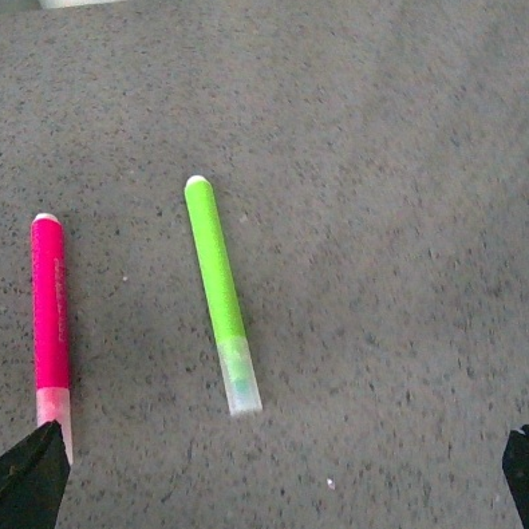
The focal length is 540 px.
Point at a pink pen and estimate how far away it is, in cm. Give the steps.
Position in the image: (50, 314)
Edge pixels: (34, 340), (69, 339)
Size in pixels = √((69 - 34)² + (340 - 339)²) = 35 px
Physical size ≈ 1.6 cm
Depth = focal length × physical size / size in pixels = 540 × 1.6 / 35 = 24.7 cm
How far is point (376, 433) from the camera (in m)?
0.25
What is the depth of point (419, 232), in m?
0.29
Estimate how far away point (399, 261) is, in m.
0.28
